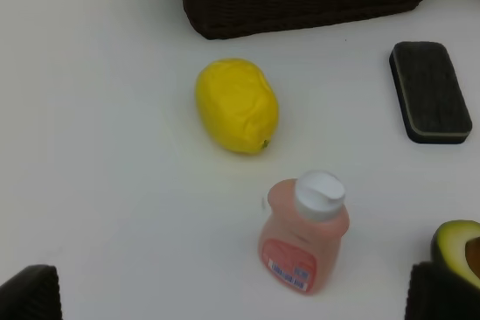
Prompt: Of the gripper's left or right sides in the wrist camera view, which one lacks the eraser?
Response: left

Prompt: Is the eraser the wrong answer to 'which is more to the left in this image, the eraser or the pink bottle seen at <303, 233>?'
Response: yes

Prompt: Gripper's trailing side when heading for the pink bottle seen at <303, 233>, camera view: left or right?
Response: left

